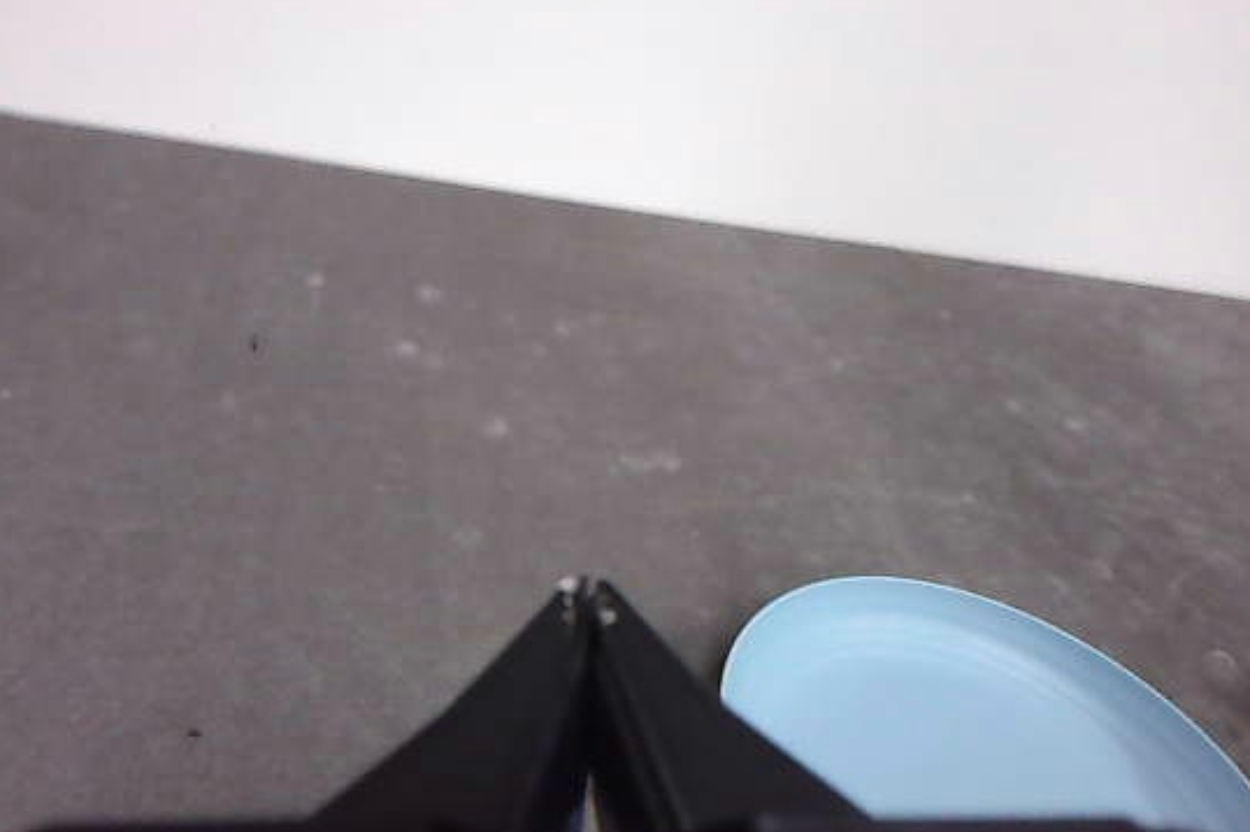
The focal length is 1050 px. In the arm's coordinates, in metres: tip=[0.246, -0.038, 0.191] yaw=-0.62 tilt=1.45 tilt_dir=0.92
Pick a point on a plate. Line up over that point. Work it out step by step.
Plate: at (937, 703)
Where the gripper would land: below the picture
Offset right in the picture ≈ 0.177 m
Offset up in the picture ≈ 0.198 m
Picture right, in the arm's axes = (cos(yaw), sin(yaw)) = (cos(-0.62), sin(-0.62)) = (0.814, -0.581)
Picture up, in the arm's axes = (-sin(yaw), cos(yaw)) = (0.581, 0.814)
Move = offset right * picture right + offset up * picture up = 0.177 * (0.814, -0.581) + 0.198 * (0.581, 0.814) = (0.259, 0.058) m
New position = tip + move = (0.246, -0.038) + (0.259, 0.058) = (0.505, 0.020) m
Length of the move = sqrt(0.259^2 + 0.058^2) = 0.265 m
Lined up already (within 0.02 m)? 0.265 >= 0.02, so no
